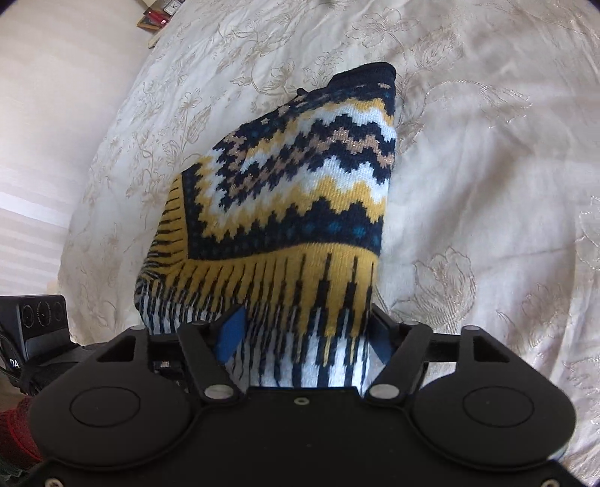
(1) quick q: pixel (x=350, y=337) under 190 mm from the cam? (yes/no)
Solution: yes
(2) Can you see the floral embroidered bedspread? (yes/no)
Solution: yes
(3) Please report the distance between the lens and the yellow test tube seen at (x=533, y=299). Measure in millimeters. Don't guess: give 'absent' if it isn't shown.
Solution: absent
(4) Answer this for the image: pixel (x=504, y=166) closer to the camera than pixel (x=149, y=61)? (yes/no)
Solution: yes
